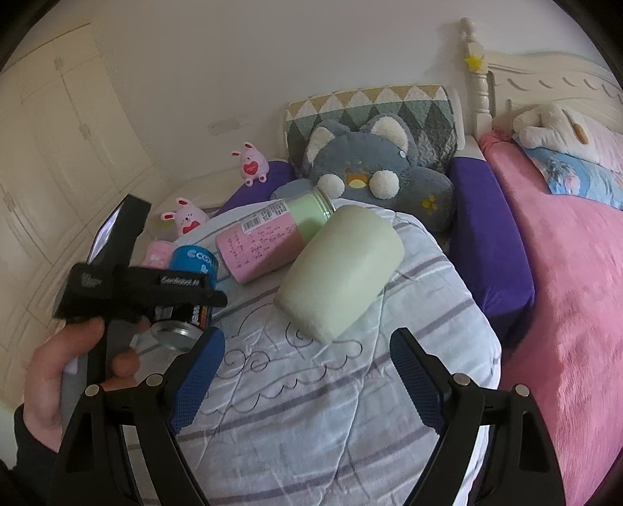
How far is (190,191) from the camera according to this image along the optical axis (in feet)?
4.815

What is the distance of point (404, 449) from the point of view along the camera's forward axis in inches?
4.54

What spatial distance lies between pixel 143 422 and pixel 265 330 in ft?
0.600

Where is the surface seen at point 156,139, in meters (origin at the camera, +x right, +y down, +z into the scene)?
(-1.186, -0.902, 1.455)

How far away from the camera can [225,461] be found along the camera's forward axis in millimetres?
133

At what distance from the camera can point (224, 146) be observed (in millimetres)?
1340

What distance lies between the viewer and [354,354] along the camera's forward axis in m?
0.184

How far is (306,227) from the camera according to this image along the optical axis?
25.5 cm

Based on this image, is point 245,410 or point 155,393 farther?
point 245,410

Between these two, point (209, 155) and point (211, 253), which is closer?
point (211, 253)

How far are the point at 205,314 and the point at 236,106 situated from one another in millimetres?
1284

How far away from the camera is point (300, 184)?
0.838m

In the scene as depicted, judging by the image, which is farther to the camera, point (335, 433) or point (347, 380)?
point (347, 380)

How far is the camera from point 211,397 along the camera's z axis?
7.24 inches

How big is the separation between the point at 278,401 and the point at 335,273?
11.4 cm

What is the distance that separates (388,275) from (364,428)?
0.408ft

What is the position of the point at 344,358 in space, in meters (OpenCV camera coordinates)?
(0.028, 0.086, 0.184)

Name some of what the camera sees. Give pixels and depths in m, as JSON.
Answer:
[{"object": "pale green cup", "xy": [342, 269], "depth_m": 0.179}]
